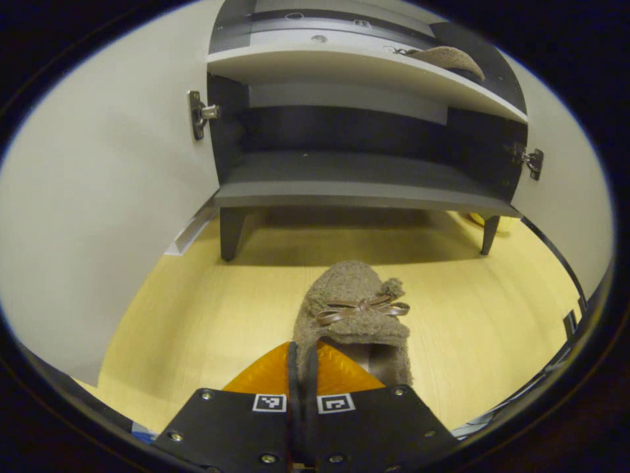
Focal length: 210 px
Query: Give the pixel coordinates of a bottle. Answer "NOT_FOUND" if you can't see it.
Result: NOT_FOUND
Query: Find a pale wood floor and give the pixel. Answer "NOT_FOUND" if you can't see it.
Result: (189, 315)
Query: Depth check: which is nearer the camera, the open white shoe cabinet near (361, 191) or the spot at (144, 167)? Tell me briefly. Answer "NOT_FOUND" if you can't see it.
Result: The spot at (144, 167), I think.
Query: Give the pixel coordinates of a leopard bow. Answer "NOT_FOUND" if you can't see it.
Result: NOT_FOUND
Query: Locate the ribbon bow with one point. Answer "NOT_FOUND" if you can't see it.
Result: (354, 311)
